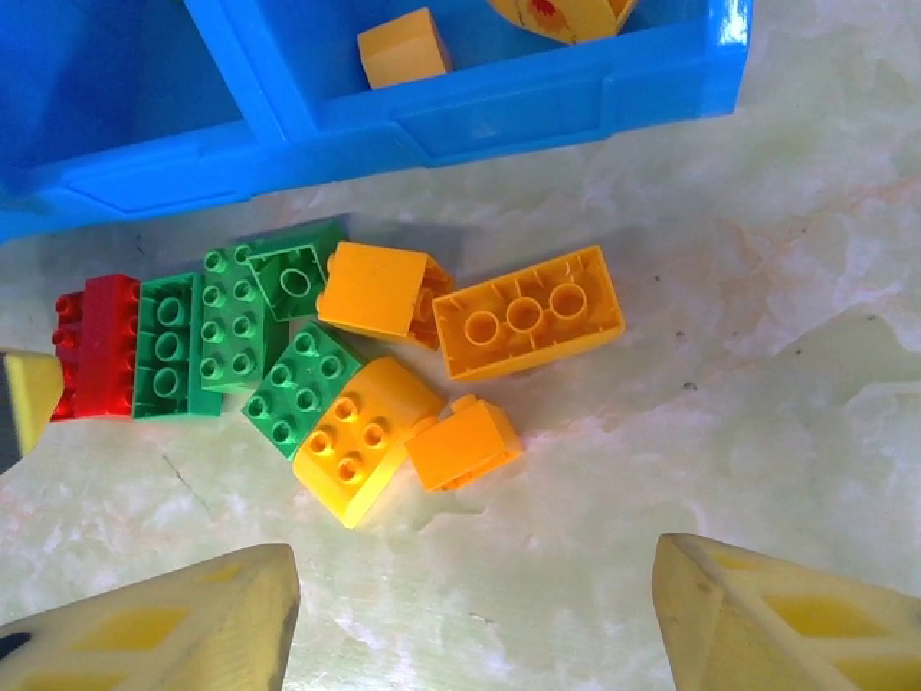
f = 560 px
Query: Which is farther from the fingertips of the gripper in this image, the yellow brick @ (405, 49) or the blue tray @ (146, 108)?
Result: The blue tray.
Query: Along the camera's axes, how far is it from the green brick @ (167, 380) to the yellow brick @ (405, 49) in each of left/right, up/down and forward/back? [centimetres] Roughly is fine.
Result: Right 11 cm, up 13 cm, back 2 cm.
